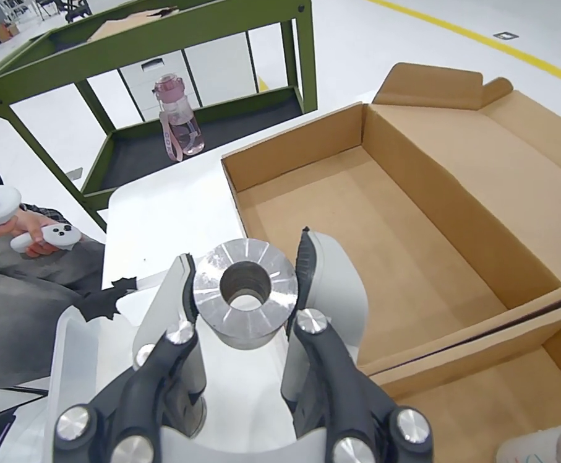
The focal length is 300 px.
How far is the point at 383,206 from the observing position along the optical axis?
1.257 ft

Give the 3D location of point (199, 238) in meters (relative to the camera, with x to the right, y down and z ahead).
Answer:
(-0.119, 0.010, 0.417)

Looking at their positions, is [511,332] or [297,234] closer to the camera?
[511,332]

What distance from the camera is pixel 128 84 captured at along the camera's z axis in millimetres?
1634

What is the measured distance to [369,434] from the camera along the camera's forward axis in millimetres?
61

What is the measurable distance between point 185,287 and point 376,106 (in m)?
0.393

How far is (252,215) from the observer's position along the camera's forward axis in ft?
1.373

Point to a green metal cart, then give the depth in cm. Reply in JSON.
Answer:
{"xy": [304, 40], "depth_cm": 55.6}

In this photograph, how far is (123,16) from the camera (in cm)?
77.9

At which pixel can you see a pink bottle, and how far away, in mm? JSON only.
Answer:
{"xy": [178, 116], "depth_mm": 808}

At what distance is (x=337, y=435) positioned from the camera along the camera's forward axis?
0.059m

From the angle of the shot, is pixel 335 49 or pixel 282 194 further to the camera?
pixel 335 49

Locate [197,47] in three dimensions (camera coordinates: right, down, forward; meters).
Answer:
(-0.472, -1.032, 1.679)

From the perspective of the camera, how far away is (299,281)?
112 mm

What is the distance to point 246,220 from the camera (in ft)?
1.358

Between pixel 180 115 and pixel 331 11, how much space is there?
8.570ft

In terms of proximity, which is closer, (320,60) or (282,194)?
(282,194)

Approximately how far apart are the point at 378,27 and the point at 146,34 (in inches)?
91.34

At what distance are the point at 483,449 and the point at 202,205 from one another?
42.9 cm
